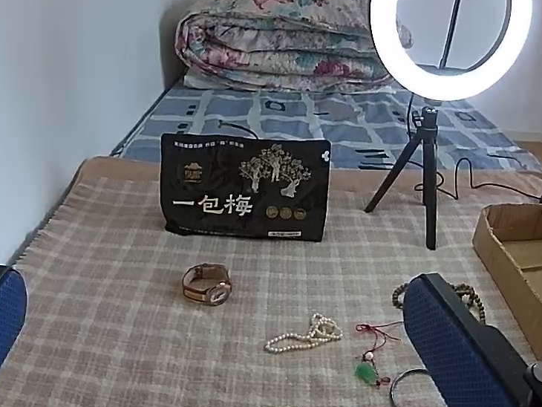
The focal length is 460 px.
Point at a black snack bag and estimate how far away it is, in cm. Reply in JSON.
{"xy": [246, 198], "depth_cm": 64.0}
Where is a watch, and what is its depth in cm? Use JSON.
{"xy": [206, 284], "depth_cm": 55.5}
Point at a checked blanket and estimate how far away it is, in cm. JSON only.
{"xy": [97, 380], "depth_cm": 40.6}
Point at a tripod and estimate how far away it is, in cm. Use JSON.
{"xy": [430, 160], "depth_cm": 62.0}
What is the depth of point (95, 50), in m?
0.889
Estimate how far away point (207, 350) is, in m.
0.450
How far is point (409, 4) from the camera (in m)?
1.729
